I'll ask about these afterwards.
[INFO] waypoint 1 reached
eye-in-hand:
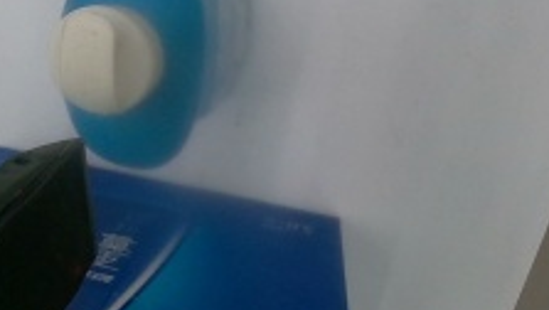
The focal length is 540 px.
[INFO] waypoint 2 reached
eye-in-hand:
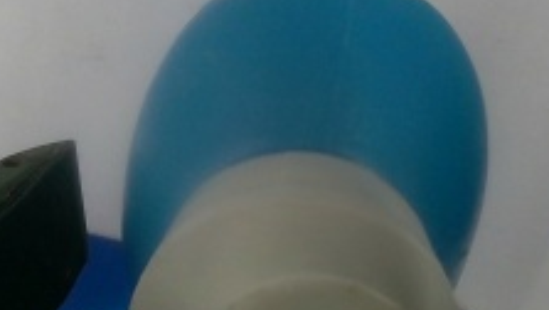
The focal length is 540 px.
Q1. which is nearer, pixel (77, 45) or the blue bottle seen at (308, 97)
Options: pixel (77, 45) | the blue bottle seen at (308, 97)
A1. the blue bottle seen at (308, 97)

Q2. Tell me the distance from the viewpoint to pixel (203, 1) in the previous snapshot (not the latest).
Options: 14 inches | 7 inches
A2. 7 inches

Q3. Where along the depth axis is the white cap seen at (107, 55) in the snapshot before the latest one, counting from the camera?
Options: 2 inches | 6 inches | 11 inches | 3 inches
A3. 6 inches

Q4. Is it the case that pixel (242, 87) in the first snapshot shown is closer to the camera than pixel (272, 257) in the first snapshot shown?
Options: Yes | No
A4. No

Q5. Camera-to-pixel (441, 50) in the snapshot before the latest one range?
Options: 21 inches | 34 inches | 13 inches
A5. 13 inches

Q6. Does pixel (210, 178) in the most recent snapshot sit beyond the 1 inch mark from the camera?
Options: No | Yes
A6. Yes

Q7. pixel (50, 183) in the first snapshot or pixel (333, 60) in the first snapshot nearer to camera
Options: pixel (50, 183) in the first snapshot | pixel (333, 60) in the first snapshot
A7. pixel (50, 183) in the first snapshot

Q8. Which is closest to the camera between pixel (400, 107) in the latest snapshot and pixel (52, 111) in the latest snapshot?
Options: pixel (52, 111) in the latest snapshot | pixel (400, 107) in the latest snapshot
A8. pixel (400, 107) in the latest snapshot

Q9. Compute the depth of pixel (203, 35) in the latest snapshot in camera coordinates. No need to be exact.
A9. 3 inches

